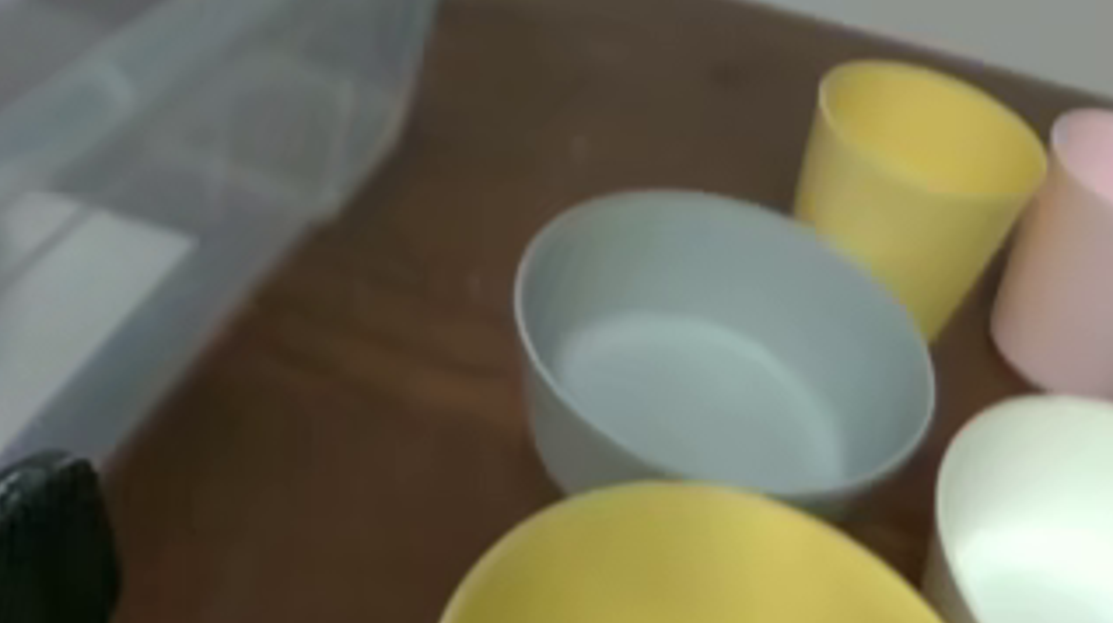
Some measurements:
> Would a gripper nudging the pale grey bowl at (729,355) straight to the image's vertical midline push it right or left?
Left
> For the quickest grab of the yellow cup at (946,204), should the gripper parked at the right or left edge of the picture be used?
Right
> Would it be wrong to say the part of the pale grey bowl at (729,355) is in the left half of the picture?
Yes
